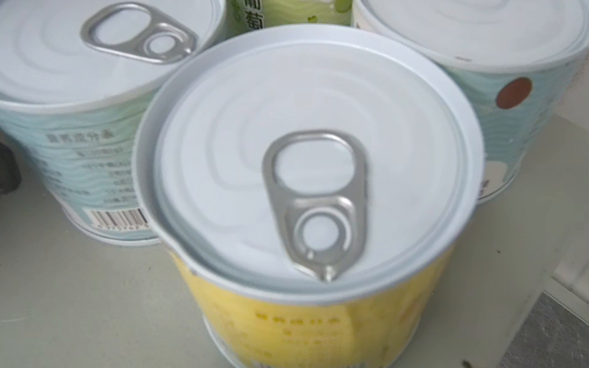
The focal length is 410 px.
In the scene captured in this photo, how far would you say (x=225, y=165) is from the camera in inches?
3.58

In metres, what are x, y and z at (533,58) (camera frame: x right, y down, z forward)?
(0.064, -0.032, 0.106)

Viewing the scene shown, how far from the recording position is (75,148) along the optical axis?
11.1 centimetres

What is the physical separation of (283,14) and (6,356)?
138 mm

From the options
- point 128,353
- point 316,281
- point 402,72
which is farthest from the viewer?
point 128,353

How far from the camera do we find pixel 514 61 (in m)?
0.106

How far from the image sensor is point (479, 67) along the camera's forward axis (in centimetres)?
10.4

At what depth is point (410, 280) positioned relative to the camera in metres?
0.076

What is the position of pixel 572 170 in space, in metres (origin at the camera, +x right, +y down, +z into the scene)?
(0.112, -0.005, 0.160)

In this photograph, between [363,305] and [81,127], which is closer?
[363,305]

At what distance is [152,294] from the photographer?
0.455ft

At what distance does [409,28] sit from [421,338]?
0.087 m

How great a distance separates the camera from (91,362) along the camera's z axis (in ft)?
0.418

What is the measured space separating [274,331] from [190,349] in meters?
0.053

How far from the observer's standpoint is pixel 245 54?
112 millimetres

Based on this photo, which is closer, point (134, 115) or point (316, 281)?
point (316, 281)

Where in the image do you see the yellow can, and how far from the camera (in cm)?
(311, 167), 8.9 cm

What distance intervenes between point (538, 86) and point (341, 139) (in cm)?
6.0
